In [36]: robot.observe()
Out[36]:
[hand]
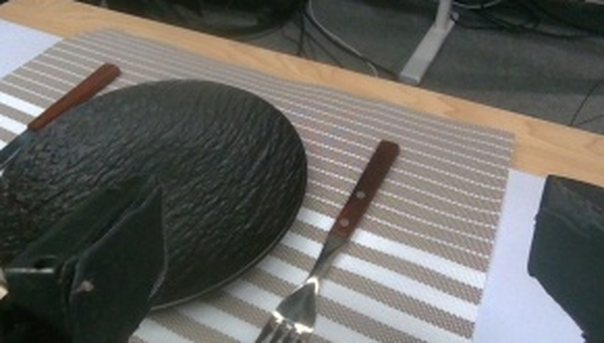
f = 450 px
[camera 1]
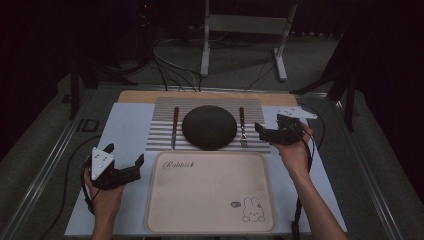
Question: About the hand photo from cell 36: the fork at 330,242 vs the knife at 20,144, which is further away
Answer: knife

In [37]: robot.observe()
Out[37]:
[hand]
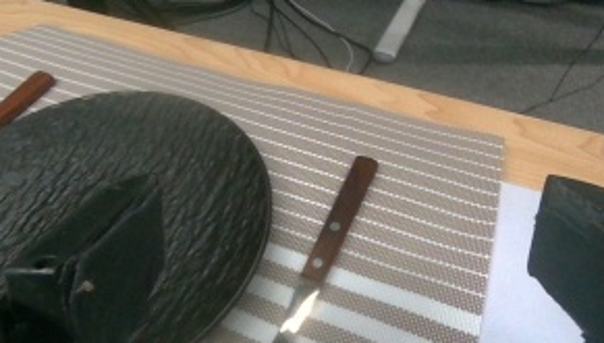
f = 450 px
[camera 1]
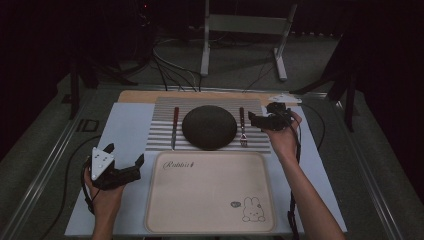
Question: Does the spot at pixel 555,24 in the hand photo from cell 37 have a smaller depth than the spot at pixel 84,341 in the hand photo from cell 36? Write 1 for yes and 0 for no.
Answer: 0

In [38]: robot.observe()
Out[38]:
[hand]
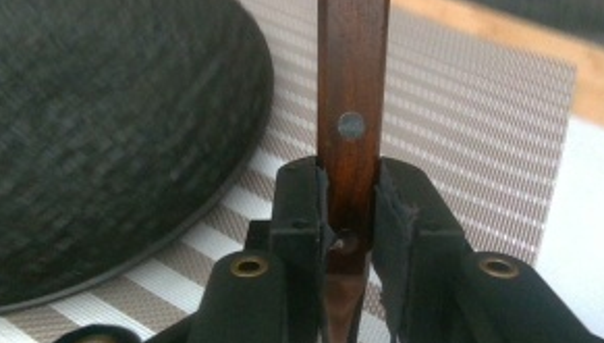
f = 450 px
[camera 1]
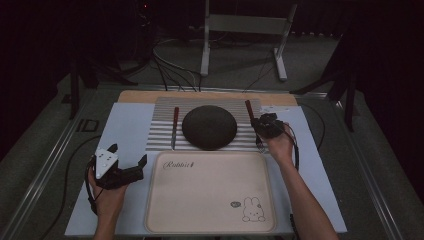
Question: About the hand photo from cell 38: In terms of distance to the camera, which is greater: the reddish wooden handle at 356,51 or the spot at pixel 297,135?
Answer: spot at pixel 297,135

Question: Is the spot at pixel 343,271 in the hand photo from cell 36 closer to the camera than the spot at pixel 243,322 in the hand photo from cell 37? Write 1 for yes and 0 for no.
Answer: 0

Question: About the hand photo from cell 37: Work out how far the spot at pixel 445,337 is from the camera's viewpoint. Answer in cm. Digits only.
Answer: 23.5

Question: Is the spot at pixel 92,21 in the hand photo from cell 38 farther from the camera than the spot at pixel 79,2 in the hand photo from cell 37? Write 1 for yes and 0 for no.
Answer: 0

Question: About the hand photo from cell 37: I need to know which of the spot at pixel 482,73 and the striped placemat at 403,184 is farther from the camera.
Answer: spot at pixel 482,73

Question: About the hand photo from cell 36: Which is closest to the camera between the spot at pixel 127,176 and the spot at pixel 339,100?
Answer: spot at pixel 127,176

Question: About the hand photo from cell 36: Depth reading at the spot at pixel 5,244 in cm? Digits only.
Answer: 27.0

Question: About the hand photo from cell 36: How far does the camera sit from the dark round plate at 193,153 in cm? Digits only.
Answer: 33.8

